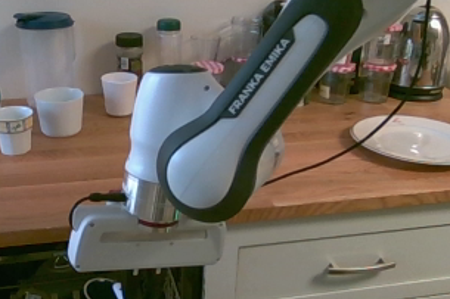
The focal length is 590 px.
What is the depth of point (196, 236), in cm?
75.3
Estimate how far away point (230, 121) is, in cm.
54.7
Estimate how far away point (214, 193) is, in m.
0.557
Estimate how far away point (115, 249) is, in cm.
71.8
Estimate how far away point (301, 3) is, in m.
0.517
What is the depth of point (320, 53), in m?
0.515
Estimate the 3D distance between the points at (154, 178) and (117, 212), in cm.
6.6
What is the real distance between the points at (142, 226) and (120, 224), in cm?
2.7
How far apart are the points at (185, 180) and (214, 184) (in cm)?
2.9
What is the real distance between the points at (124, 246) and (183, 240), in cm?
7.8
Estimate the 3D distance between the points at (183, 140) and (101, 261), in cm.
22.6
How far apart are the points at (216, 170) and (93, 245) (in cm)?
22.1
